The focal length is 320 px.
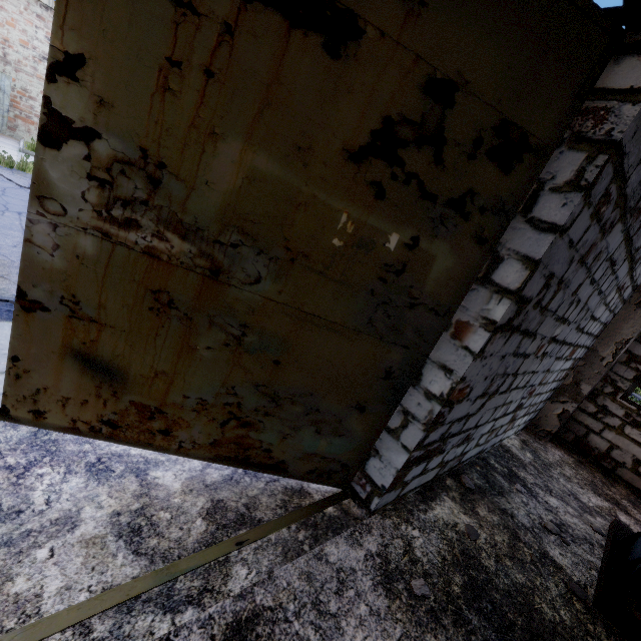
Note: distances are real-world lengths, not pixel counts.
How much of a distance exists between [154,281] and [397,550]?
113 inches

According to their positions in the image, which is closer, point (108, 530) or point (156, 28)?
point (156, 28)

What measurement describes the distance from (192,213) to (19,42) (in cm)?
1761

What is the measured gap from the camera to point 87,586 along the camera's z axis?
1.72 m

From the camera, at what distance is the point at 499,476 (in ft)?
14.9

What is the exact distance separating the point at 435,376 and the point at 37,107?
1879 centimetres

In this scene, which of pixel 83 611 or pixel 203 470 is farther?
pixel 203 470

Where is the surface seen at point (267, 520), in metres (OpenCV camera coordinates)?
(-0.41, 1.54, 2.48)

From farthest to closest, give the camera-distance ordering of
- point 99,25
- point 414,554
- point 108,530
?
point 414,554
point 108,530
point 99,25

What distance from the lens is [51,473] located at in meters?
2.33

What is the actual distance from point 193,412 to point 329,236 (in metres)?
1.67

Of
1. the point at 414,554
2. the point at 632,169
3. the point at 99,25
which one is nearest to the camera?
the point at 99,25

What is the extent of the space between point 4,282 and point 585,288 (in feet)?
23.4

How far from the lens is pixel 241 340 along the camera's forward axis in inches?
90.5

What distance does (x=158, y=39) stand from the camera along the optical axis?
5.26 ft

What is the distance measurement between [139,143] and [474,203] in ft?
6.81

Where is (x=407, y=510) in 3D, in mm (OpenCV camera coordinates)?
(862, 1888, 3188)

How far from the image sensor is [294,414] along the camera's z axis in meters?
2.62

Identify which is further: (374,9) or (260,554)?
(260,554)

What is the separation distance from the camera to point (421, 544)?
2.90 m

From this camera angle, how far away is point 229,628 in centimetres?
179

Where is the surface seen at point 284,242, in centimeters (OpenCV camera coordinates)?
(-23, -50, 208)

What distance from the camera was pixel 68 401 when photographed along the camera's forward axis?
229cm
